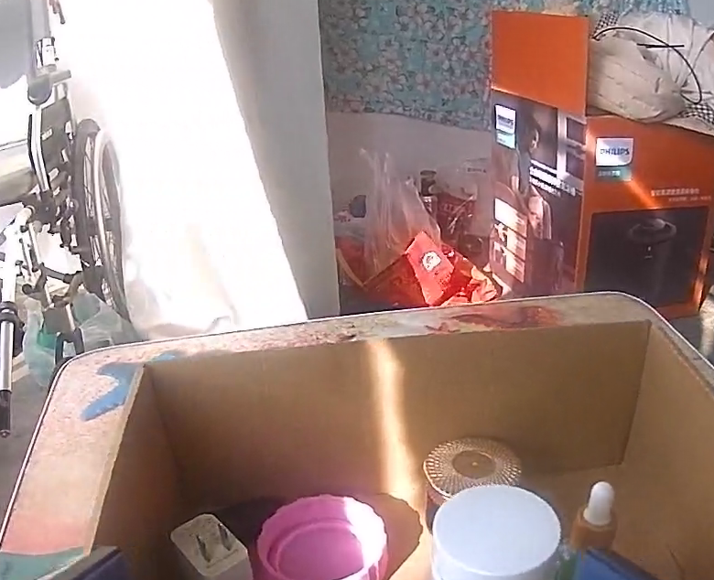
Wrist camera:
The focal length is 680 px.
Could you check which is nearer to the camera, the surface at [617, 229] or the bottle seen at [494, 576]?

The bottle seen at [494, 576] is closer to the camera.

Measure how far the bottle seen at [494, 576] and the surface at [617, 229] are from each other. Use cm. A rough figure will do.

141 cm

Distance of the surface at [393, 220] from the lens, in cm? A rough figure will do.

It's roughly 172 cm from the lens.

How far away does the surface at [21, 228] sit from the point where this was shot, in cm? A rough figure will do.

Around 113 cm.

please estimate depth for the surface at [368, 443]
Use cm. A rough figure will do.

Depth: 42 cm.

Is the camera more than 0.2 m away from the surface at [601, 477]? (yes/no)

Yes

